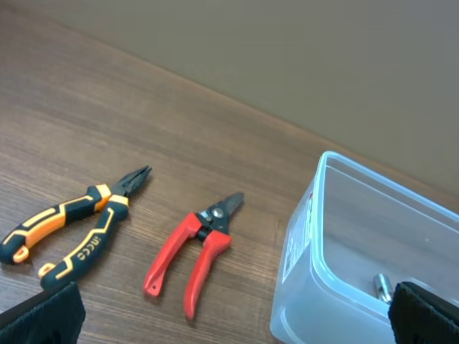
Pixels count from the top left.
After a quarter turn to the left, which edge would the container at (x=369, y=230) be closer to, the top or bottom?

top

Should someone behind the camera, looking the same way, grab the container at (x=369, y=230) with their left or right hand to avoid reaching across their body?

right

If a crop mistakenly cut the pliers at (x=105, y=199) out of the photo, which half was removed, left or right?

left

